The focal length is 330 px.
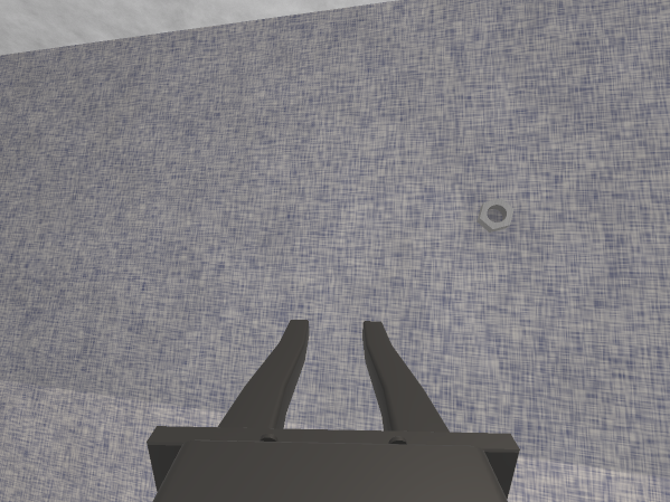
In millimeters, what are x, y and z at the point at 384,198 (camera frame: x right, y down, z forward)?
(50, -53, 328)

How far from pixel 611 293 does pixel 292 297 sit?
0.282 metres

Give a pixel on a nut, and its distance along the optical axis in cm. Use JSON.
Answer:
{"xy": [501, 208], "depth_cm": 29.4}

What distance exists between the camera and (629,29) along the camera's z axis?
0.302 meters

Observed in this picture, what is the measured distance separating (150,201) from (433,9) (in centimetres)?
38.3

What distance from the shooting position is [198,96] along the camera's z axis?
15.72 inches

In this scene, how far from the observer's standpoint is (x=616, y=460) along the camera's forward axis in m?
0.253

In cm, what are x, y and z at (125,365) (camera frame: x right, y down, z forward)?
(-23.0, 12.6, 36.2)

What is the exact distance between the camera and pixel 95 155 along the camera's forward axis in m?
0.420

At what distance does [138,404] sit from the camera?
35.2 cm

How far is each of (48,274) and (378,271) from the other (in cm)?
40.5

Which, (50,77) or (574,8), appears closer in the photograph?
(574,8)

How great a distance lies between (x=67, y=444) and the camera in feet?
1.189

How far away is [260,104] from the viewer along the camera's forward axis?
1.241ft

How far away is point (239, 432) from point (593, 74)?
1.324 feet

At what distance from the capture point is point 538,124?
30.7cm

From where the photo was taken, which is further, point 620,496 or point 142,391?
point 142,391

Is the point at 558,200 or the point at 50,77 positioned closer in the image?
the point at 558,200
